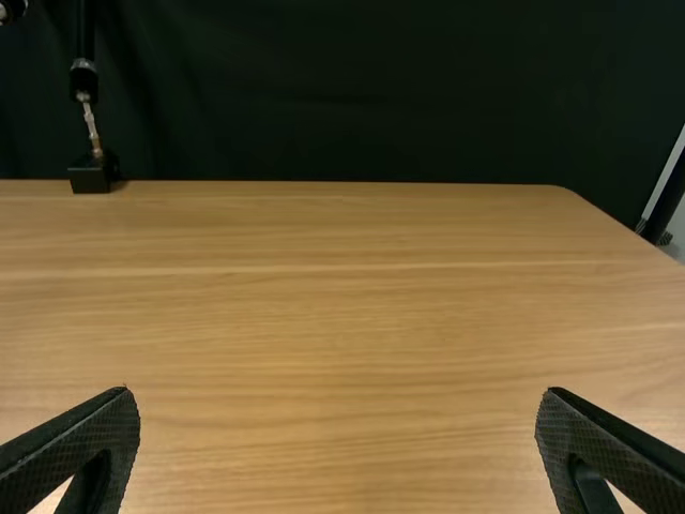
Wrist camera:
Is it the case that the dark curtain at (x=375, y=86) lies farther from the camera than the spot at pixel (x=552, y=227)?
yes

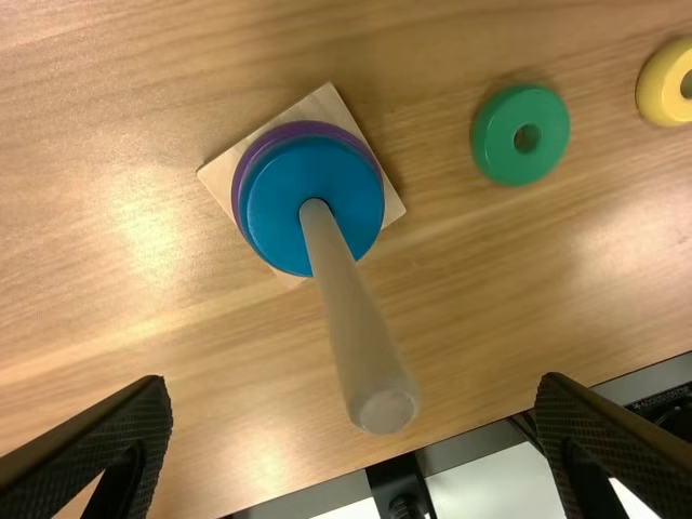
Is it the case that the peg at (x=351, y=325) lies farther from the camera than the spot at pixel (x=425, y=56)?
no

